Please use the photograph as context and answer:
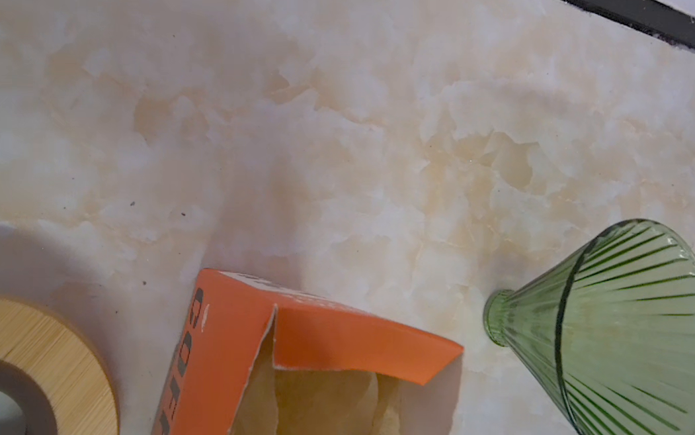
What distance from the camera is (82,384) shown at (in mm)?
153

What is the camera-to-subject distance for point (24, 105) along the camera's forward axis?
0.571ft

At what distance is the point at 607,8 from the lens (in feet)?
1.089

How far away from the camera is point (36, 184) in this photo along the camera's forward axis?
0.569ft

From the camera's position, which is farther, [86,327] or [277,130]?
[277,130]

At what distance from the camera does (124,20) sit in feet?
0.630

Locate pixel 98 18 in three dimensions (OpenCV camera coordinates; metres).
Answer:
(-0.108, -0.080, 0.188)

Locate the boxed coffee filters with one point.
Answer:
[311, 406]

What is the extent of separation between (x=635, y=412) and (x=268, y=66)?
22.6 cm

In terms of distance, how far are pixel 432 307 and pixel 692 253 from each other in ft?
0.382

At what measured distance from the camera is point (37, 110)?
176 millimetres

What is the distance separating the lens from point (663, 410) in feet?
0.672

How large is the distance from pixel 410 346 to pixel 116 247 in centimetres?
13.7

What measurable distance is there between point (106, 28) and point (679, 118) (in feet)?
1.210

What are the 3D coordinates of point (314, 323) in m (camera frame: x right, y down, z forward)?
(-0.008, 0.022, 0.099)

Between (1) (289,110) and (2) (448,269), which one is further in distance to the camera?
(2) (448,269)

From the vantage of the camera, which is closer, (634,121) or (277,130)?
(277,130)

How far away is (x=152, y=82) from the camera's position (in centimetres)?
19.5
